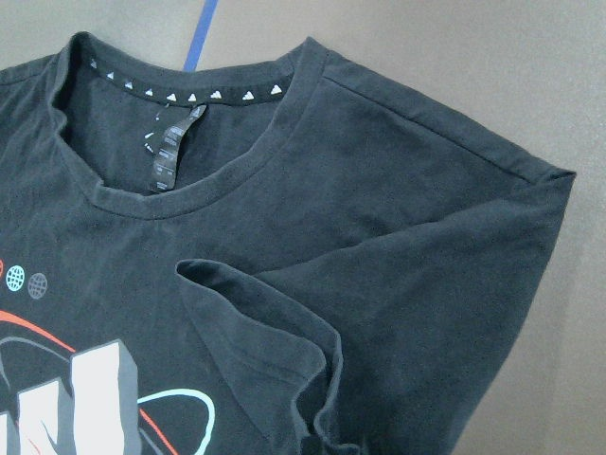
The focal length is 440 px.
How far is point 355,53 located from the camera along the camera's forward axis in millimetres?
251

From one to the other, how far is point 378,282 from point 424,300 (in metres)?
0.024

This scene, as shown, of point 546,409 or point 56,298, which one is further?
point 56,298

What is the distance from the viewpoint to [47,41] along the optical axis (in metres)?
0.347

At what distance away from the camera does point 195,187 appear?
259 millimetres

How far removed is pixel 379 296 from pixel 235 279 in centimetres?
8.0

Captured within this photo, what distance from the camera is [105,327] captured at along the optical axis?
27.1cm

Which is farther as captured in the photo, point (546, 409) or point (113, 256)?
point (113, 256)

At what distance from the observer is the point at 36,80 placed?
1.090 ft

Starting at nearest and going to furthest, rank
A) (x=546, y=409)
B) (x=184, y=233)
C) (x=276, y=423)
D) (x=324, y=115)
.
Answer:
(x=546, y=409), (x=276, y=423), (x=324, y=115), (x=184, y=233)

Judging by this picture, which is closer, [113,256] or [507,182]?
[507,182]

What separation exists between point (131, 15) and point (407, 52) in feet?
0.685

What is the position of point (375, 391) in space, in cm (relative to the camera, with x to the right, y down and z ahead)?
(3.4, 7.8, 20.8)

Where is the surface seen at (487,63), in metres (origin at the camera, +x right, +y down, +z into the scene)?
(0.094, -0.083, 0.224)

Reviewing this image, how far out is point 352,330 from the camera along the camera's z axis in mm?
217

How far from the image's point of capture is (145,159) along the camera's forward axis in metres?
0.285

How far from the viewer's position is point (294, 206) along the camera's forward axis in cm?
24.2

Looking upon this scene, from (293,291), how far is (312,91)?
0.111 m

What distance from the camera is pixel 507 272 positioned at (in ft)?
0.644

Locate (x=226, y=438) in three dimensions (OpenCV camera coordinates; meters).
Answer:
(-0.040, 0.109, 0.226)

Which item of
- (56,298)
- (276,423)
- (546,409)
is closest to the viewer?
(546,409)

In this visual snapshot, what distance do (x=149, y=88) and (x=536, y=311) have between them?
10.45 inches

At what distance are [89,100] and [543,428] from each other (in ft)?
1.100
